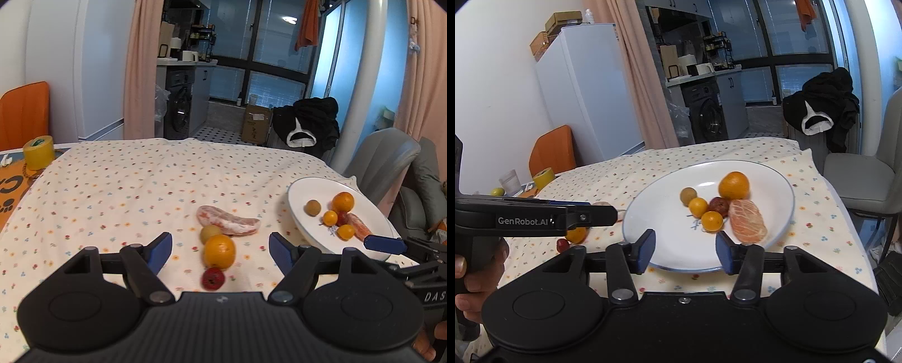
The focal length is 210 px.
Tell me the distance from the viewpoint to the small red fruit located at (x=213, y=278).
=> 19.6cm
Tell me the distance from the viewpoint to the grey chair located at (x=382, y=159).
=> 88.6cm
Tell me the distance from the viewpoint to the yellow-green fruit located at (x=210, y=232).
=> 24.5cm
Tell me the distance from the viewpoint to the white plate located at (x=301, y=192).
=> 33.8cm
